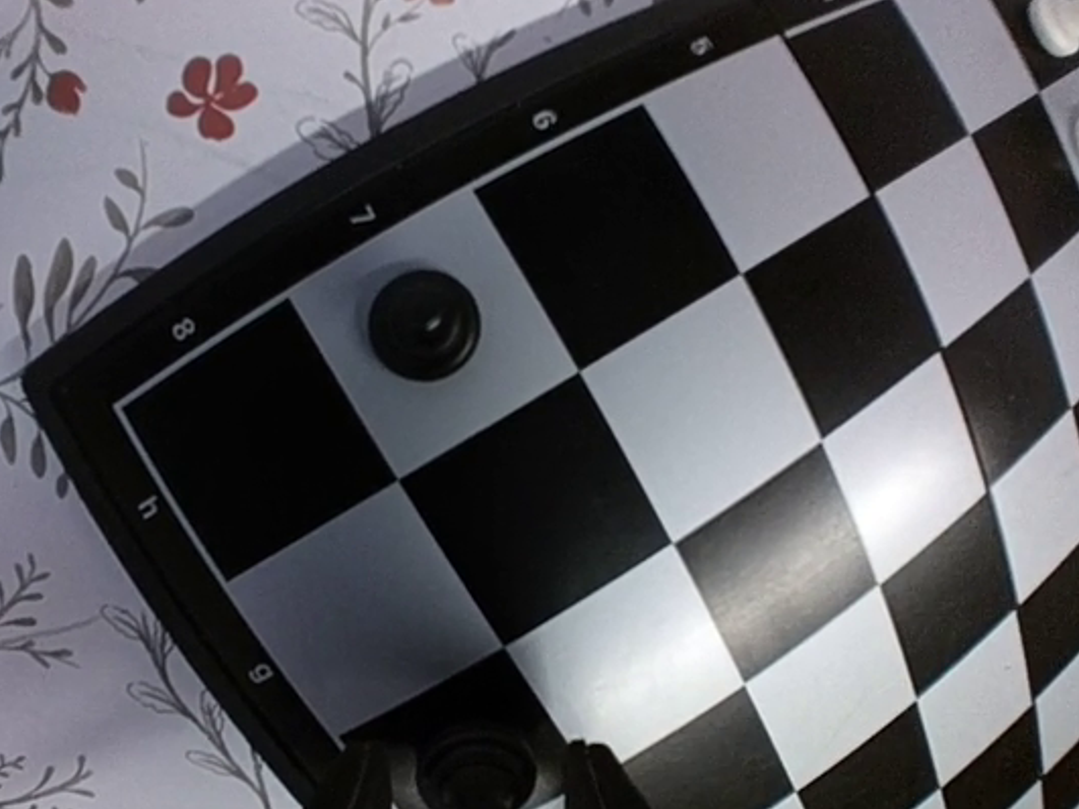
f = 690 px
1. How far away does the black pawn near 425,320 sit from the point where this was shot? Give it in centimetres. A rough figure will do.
10 centimetres
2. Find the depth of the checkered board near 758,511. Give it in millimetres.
107 millimetres
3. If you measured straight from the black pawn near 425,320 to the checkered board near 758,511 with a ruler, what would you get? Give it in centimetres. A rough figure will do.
6 centimetres
